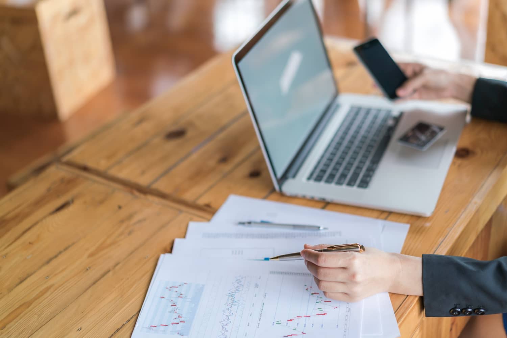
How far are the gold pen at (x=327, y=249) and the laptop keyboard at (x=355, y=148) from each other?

around 0.3 m

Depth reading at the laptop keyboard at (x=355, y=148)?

around 1.4 m

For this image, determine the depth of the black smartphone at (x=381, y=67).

around 1.5 m

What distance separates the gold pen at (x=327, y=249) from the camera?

around 1.1 m

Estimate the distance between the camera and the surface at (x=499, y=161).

around 1.3 m

